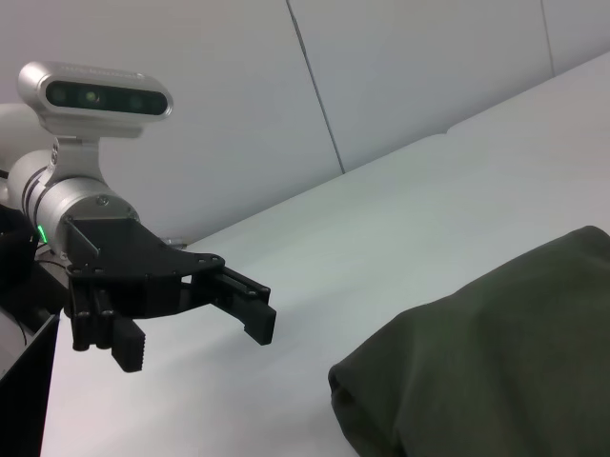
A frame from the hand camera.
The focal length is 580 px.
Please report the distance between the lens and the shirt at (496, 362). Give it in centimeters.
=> approx. 32.2 centimeters
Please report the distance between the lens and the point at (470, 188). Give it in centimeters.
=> approx. 67.3 centimeters
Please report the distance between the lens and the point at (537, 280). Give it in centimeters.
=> approx. 37.8 centimeters
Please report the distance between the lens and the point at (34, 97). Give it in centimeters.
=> approx. 36.5 centimeters
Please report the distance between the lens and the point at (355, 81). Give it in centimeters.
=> approx. 85.2 centimeters
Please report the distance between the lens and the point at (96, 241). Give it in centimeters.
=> approx. 37.6 centimeters
